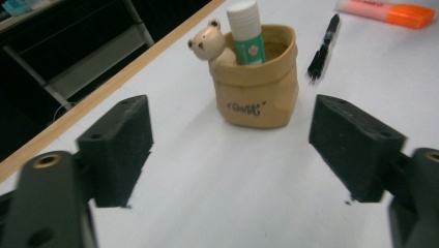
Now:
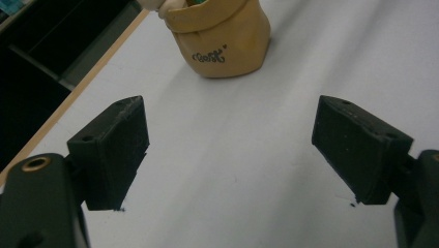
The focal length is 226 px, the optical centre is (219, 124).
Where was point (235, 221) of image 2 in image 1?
out of view
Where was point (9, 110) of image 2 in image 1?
out of view
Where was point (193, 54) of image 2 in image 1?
[229, 103]
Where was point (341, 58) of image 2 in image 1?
hidden
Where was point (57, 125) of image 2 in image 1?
[57, 141]
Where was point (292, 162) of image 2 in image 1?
[323, 225]
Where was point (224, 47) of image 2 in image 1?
[263, 103]
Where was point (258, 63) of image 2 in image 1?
[286, 121]
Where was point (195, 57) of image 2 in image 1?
[230, 106]
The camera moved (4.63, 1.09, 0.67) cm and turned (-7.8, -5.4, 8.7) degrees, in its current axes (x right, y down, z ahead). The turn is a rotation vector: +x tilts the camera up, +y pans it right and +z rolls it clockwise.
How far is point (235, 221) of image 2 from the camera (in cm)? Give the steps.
In image 1: out of view, so can't triangulate
Depth by eye ≈ 14.3 cm
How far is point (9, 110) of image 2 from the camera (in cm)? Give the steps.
In image 1: out of view, so can't triangulate
Depth by eye ≈ 128.5 cm
